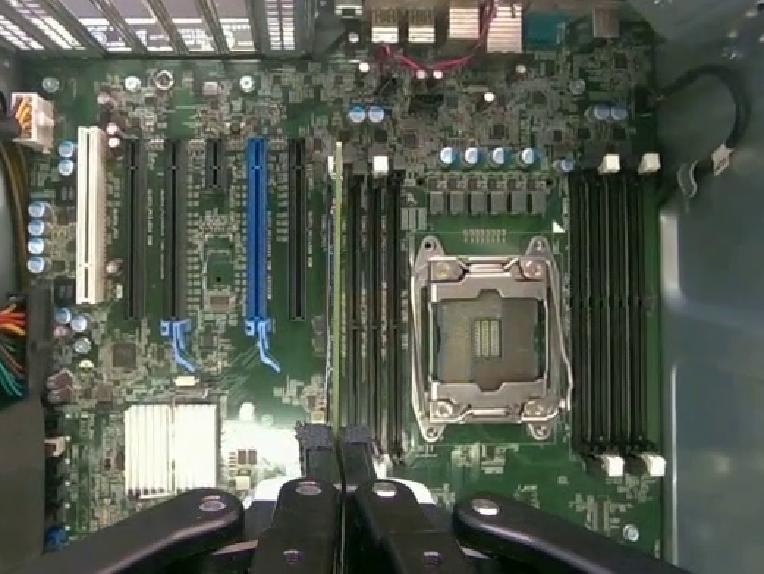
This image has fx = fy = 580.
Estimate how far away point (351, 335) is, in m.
0.290
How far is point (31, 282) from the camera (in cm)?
28.8
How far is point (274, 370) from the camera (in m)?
0.290
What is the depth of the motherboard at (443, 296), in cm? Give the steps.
Physical span ~ 30.2 cm
Endpoints: (56, 311), (655, 288)
Apparent span = sqrt((655 - 56)**2 + (311 - 288)**2) = 599 px
Depth = focal length * physical span / apparent span = 580 * 30.2 / 599 = 29.2 cm
